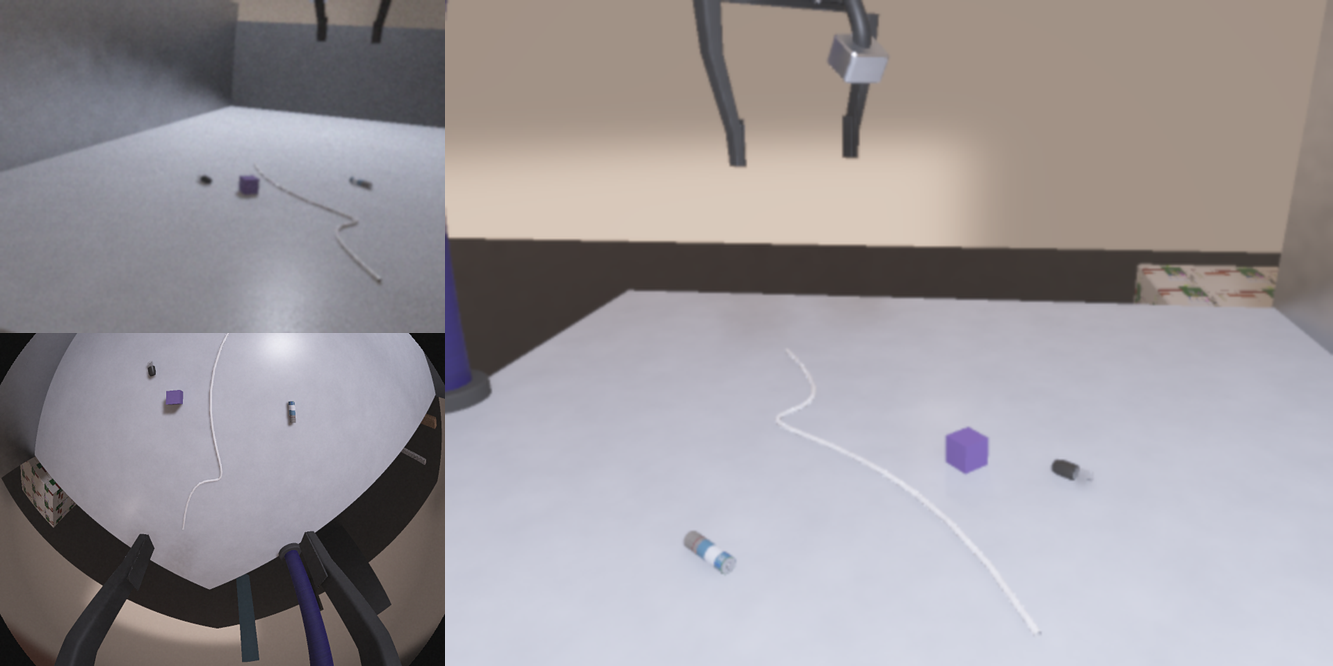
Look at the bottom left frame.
Straight-line distance, the block at (175,397) to the surface at (237,460): 7.9 inches.
The depth of the surface at (237,460) is 14.1 inches.
In camera coordinates, the block at (175,397) has a depth of 9.9 inches.
The surface at (250,493) appears at a camera distance of 15.9 inches.
The depth of the plug at (151,368) is 8.7 inches.
Judging by eye, the battery at (292,411) is 11.0 inches from the camera.
